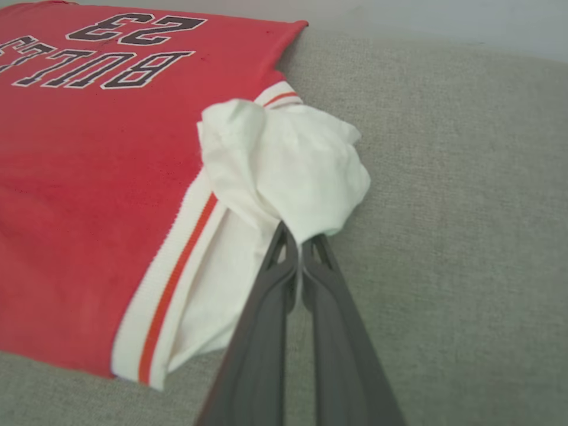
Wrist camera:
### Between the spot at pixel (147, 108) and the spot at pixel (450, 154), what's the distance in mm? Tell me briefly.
It's about 196 mm.

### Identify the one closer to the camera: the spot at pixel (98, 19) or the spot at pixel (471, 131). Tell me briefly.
The spot at pixel (471, 131) is nearer the lens.

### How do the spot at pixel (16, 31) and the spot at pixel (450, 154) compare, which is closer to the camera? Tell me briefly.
The spot at pixel (450, 154) is closest.

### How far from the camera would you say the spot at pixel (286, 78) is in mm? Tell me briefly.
Depth: 208 mm.

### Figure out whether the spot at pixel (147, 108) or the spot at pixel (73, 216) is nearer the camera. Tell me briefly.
The spot at pixel (73, 216) is closest.

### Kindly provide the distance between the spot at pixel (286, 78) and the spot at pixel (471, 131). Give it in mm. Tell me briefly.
Roughly 132 mm.

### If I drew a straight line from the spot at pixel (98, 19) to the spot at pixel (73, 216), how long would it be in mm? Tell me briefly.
Looks like 221 mm.

